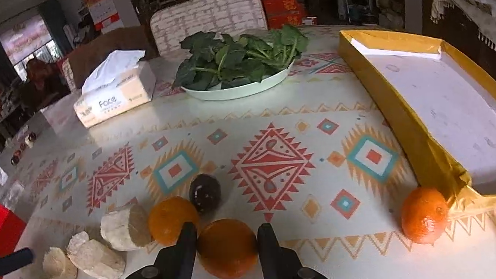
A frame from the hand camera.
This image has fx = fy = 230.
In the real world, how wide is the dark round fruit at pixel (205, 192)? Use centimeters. 2.4 cm
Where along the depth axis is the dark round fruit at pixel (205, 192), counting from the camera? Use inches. 6.4 in
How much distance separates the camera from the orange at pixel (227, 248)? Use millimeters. 109 mm
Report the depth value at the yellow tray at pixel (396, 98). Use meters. 0.151 m
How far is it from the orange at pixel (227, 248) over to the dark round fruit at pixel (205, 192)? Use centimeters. 6.0 cm
